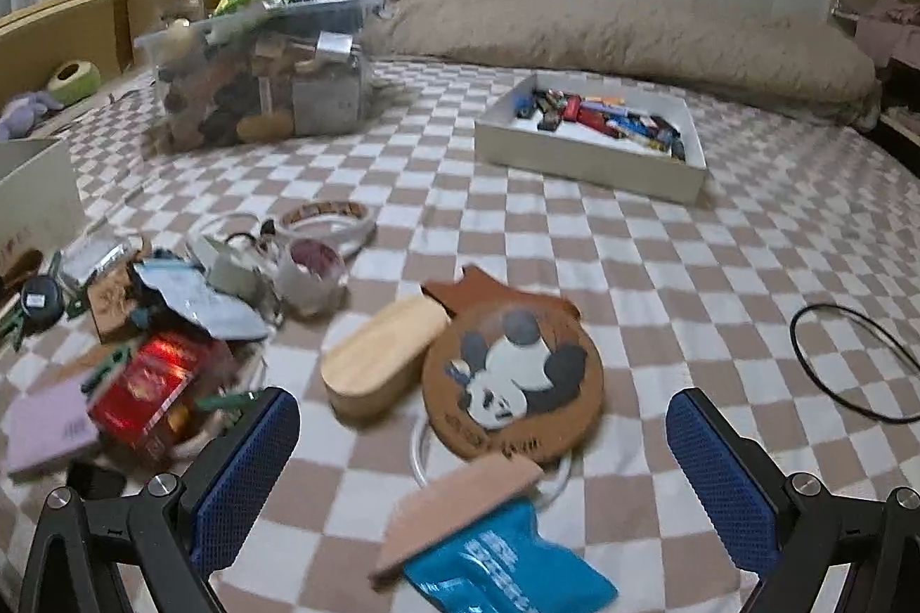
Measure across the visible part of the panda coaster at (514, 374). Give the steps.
Physical span ~ 9.6 cm
Edge pixels: (422, 375), (602, 387)
Span in the image = sqrt((602 - 422)**2 + (387 - 375)**2) = 180 px
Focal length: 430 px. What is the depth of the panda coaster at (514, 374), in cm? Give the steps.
Depth = focal length * physical span / span in the image = 430 * 9.6 / 180 = 22.9 cm
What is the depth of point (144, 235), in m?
0.347
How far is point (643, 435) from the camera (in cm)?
21.4
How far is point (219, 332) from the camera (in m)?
0.220
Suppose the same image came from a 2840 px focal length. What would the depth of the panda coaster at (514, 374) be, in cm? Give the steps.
Depth = focal length * physical span / span in the image = 2840 * 9.6 / 180 = 151.5 cm
